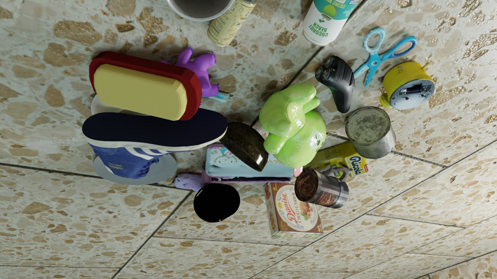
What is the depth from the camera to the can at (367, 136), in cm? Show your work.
Edges: (370, 106), (370, 158)
True size across the line of sight ~ 11.1 cm
Apparent size = 158 - 106 = 52 px
Focal length ~ 360 px
Distance = focal length * true size / apparent size = 360 * 11.1 / 52 = 76.8 cm
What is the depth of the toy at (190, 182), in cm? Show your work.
Edges: (174, 179), (204, 184)
True size across the line of sight ~ 7.5 cm
Apparent size = sqrt((204 - 174)**2 + (184 - 179)**2) = 30 px
Distance = focal length * true size / apparent size = 360 * 7.5 / 30 = 90.0 cm
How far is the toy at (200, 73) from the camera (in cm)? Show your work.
Edges: (207, 53), (207, 97)
True size across the line of sight ~ 7.1 cm
Apparent size = 97 - 53 = 44 px
Distance = focal length * true size / apparent size = 360 * 7.1 / 44 = 58.1 cm
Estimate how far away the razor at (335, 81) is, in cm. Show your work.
Edges: (318, 67), (348, 110)
True size across the line of sight ~ 9.7 cm
Apparent size = sqrt((348 - 318)**2 + (110 - 67)**2) = 52 px
Distance = focal length * true size / apparent size = 360 * 9.7 / 52 = 67.2 cm
